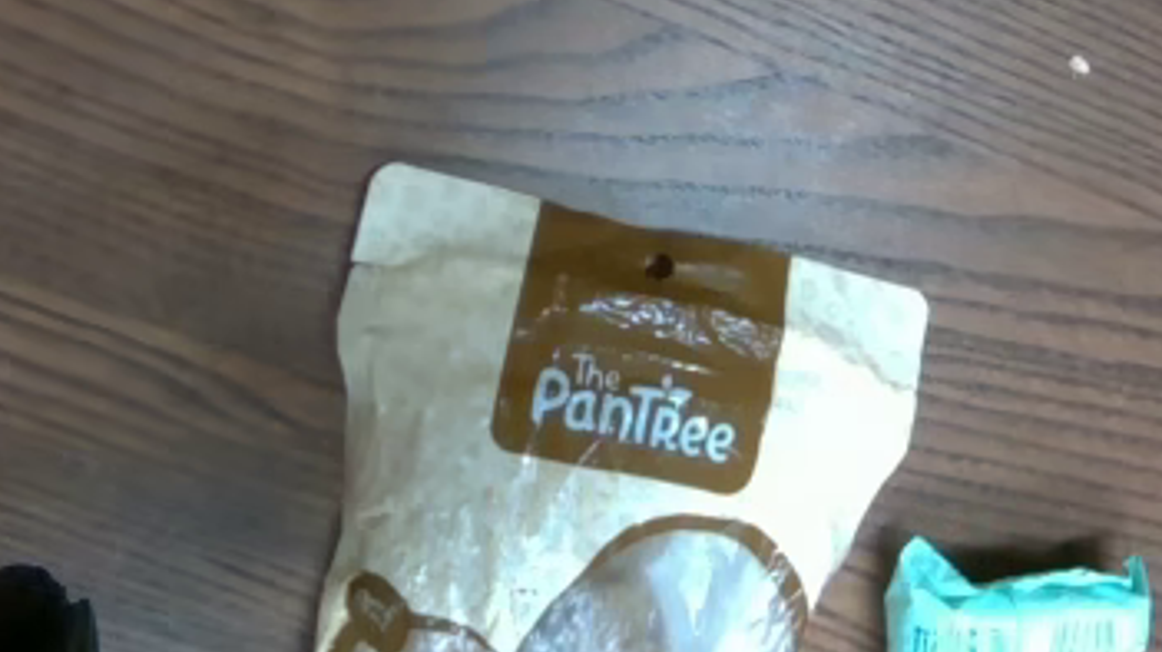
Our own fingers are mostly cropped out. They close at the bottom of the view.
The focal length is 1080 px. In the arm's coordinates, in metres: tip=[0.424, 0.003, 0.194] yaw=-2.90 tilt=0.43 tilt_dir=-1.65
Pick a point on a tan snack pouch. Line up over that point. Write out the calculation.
Tan snack pouch: at (610, 481)
Where the gripper would land: (492, 355)
Gap right in the image ≈ 0.029 m
Gap up in the image ≈ -0.031 m
Image right, in the arm's axes = (cos(yaw), sin(yaw)) = (cos(-2.90), sin(-2.90)) = (-0.971, -0.239)
Image up, in the arm's axes = (-sin(yaw), cos(yaw)) = (0.239, -0.971)
Move = gap right * image right + gap up * image up = 0.029 * (-0.971, -0.239) + (-0.031) * (0.239, -0.971) = (-0.036, 0.023) m
New position = tip + move = (0.424, 0.003) + (-0.036, 0.023) = (0.388, 0.026) m
Distance to move = sqrt((-0.036)^2 + 0.023^2) = 0.043 m
Lined up before moving (within 0.02 m)? 0.043 >= 0.02, so no
